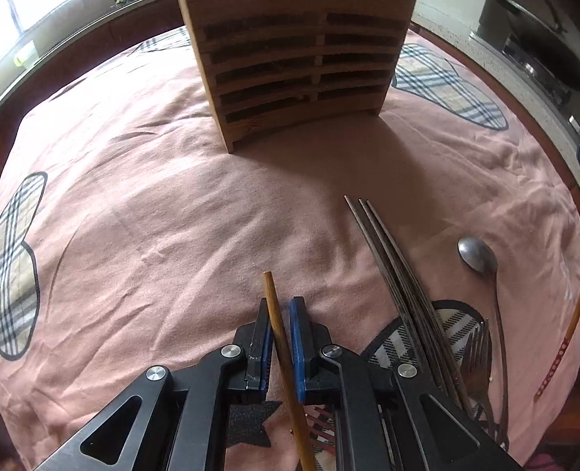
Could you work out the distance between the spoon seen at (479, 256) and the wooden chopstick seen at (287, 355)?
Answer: 6 inches.
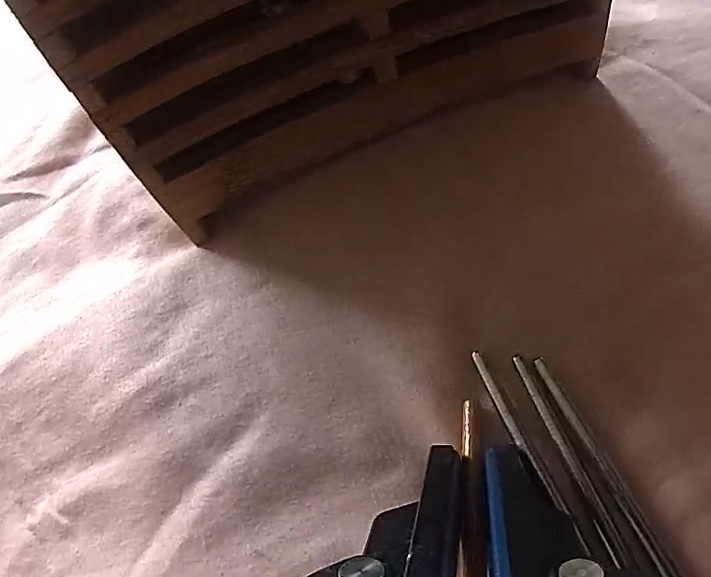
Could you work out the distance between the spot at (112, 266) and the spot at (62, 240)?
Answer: 1 inch.
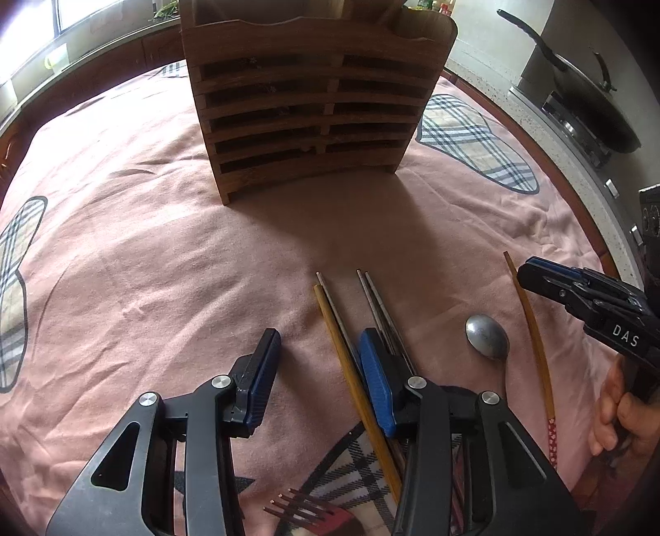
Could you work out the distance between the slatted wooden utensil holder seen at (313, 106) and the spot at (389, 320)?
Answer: 5 inches.
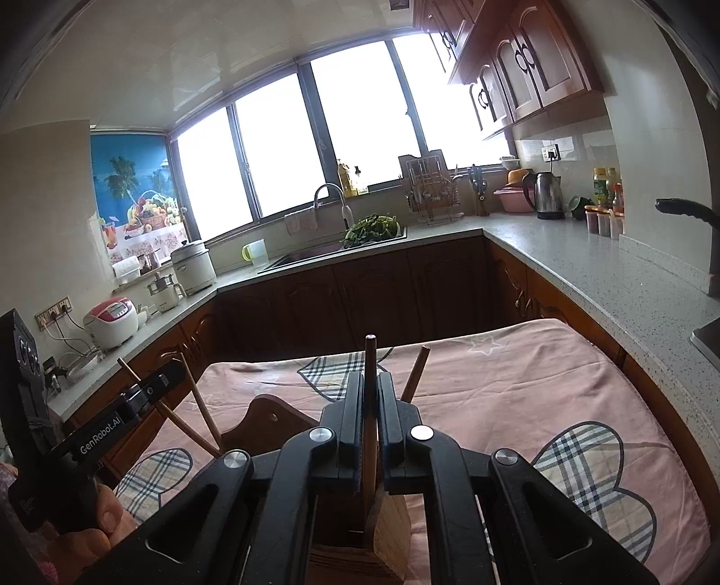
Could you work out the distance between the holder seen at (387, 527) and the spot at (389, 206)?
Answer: 67 inches.
